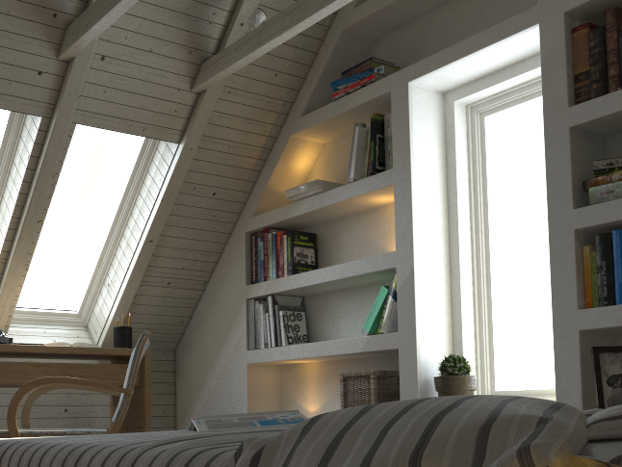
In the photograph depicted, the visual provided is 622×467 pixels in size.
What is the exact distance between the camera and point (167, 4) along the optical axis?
3.44 m

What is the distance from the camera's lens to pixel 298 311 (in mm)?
4048

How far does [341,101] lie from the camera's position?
3.76 metres

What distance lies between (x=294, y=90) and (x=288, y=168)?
0.36 meters

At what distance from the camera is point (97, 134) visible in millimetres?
3913

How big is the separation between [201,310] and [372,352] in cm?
128

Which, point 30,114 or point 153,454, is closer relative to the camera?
point 153,454

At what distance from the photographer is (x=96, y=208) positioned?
414 cm

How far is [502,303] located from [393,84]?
3.20ft

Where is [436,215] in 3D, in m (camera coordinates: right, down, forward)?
(0.49, -0.07, 3.43)

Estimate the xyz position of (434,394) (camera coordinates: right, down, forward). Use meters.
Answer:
(0.48, 0.62, 3.25)

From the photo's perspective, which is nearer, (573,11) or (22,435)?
(22,435)

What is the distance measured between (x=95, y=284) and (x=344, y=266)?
145cm

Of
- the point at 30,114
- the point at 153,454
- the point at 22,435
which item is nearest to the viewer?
the point at 153,454

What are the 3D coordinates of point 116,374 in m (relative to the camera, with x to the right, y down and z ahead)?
(-0.90, 0.65, 3.84)

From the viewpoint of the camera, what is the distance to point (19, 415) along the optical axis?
4005 millimetres

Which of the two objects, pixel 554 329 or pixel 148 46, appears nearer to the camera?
pixel 554 329

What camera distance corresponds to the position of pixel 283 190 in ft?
13.8

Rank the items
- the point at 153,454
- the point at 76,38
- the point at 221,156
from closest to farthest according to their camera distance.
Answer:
the point at 153,454 → the point at 76,38 → the point at 221,156

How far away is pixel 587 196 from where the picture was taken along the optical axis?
285 cm

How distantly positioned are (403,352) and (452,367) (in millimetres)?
212

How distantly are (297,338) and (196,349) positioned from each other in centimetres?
75

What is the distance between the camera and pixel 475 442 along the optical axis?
2.21ft
